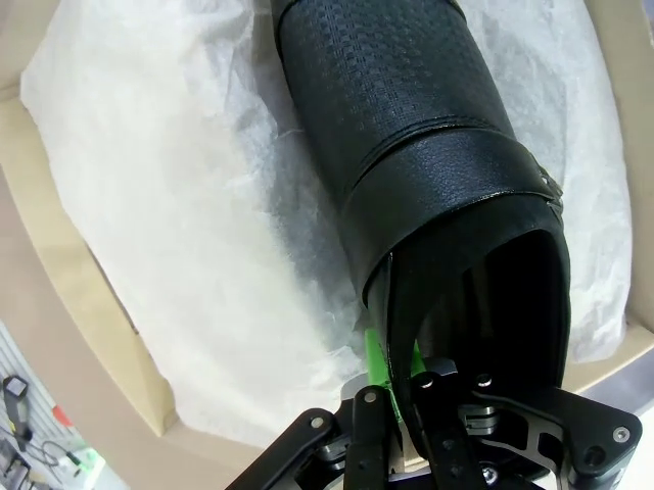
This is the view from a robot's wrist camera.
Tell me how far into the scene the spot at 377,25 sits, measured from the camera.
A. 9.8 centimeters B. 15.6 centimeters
A. 9.8 centimeters
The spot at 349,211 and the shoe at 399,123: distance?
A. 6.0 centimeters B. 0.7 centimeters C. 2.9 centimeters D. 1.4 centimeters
C. 2.9 centimeters
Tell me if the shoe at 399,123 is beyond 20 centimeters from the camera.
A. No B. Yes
A. No
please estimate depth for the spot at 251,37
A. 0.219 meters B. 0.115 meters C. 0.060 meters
B. 0.115 meters
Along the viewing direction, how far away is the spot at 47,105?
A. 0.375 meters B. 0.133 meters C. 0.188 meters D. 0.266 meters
C. 0.188 meters
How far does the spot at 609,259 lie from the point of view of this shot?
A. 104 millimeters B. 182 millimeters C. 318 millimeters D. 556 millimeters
B. 182 millimeters
